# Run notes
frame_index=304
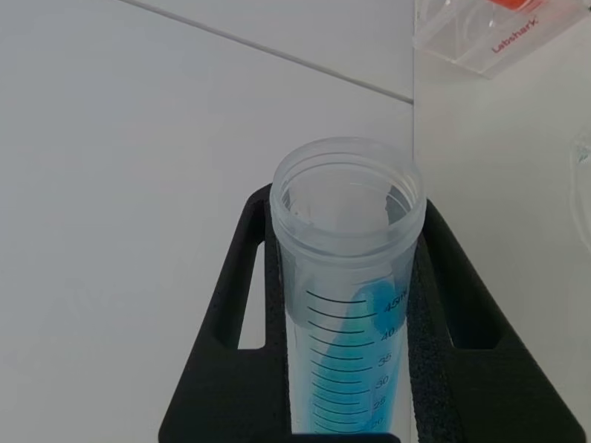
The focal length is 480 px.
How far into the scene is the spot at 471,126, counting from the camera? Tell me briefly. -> Maybe 38.5 cm.
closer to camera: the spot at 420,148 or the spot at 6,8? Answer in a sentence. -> Pretty sure it's the spot at 6,8.
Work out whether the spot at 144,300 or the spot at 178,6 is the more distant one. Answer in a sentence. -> The spot at 178,6 is farther.
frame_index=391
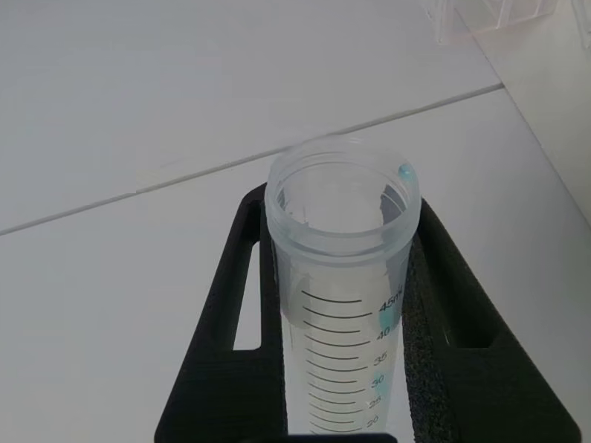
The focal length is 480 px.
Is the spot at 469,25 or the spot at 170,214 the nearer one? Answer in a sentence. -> The spot at 469,25 is closer to the camera.
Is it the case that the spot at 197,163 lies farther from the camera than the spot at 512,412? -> yes
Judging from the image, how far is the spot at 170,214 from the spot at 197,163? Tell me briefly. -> About 5.3 cm.
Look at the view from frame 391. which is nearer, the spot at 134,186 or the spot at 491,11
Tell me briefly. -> Closer: the spot at 491,11
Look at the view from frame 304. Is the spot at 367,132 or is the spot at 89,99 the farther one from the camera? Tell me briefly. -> Farther: the spot at 367,132
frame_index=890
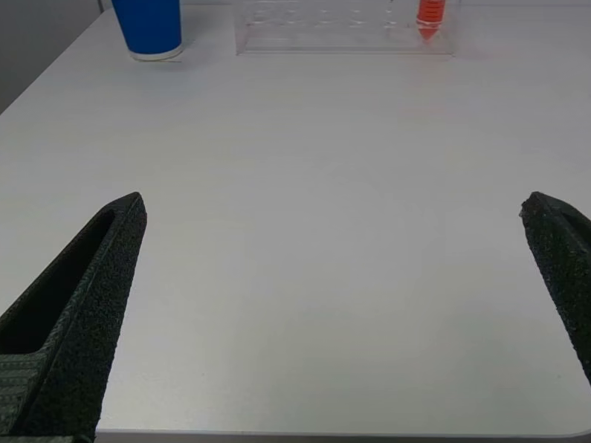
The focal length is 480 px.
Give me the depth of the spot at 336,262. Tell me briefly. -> About 28.8 cm from the camera.
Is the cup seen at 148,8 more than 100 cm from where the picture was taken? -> no
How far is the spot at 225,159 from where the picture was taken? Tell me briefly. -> 37.1 cm from the camera.
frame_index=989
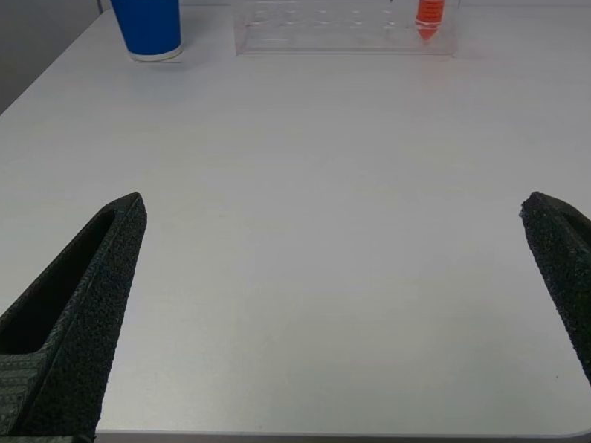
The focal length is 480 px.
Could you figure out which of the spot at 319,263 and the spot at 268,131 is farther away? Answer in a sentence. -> The farther one is the spot at 268,131.
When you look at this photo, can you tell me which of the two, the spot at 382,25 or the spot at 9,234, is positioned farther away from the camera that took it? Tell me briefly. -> The spot at 382,25, by depth.
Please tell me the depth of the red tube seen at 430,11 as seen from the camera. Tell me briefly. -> Looks like 50.2 cm.
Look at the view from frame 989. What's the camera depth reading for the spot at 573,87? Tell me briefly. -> 46.4 cm, roughly.
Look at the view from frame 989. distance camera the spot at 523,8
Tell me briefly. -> Somewhere near 64.6 cm.
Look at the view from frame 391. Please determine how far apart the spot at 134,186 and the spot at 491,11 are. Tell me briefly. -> Roughly 31.2 cm.
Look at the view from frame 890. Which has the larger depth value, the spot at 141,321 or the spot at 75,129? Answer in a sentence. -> I'd go with the spot at 75,129.
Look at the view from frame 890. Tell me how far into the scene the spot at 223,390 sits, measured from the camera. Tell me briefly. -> 22.5 cm or so.
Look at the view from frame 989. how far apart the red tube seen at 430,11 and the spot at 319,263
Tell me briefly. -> roughly 35.1 cm
